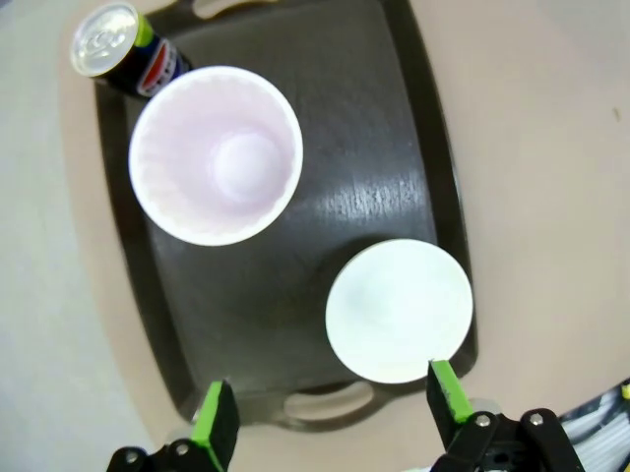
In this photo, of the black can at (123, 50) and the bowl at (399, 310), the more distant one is the bowl.
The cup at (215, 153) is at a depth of 26.6 centimetres.
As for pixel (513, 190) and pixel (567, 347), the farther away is pixel (567, 347).
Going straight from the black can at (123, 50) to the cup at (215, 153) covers 11.8 centimetres.
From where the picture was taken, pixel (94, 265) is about 29.3 centimetres away.
